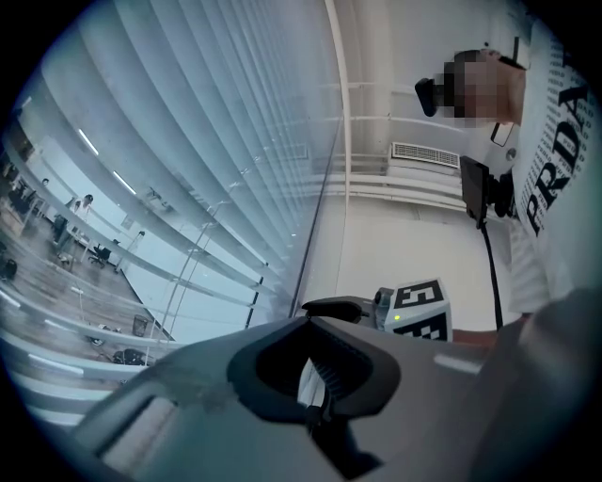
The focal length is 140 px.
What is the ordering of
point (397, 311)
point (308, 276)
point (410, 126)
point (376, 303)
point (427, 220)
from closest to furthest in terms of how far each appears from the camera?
1. point (397, 311)
2. point (376, 303)
3. point (308, 276)
4. point (410, 126)
5. point (427, 220)

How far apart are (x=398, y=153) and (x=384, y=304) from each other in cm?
178.7

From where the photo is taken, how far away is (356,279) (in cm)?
135.9

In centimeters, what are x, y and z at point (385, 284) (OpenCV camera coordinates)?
(82.9, 43.9, 129.9)

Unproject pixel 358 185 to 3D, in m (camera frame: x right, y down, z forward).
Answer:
(0.632, -0.641, 1.508)

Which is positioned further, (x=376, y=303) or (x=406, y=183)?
(x=406, y=183)

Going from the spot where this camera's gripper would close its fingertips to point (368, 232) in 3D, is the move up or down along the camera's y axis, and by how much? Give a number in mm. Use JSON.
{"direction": "up", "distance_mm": 158}

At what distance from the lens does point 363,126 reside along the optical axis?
1.406m

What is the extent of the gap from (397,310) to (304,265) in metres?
0.152

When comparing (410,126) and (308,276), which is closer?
(308,276)

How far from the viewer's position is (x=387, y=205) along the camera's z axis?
1.812 meters

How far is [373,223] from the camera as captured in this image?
1679 millimetres

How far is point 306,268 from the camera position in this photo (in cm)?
23.7

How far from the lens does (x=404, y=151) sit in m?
1.219

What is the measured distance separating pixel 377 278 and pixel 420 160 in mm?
1442

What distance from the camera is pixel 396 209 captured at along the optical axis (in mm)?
1766

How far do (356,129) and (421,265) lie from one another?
1.832 metres

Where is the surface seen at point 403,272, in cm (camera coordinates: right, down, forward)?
(107.2, 33.3, 133.5)

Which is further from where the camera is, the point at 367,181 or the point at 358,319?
the point at 367,181

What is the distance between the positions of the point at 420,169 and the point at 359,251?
1.271 metres

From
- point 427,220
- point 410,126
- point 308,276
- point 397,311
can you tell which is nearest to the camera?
point 397,311

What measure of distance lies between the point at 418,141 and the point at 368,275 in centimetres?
188.5

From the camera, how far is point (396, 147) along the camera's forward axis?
1221mm

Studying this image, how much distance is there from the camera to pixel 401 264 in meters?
1.385

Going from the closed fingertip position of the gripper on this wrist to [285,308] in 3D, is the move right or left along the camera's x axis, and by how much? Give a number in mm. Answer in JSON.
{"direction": "left", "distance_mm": 35}

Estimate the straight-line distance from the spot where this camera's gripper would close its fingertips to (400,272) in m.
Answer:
1.626

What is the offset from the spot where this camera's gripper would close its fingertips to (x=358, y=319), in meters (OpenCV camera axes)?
(0.067, 0.053, 0.063)
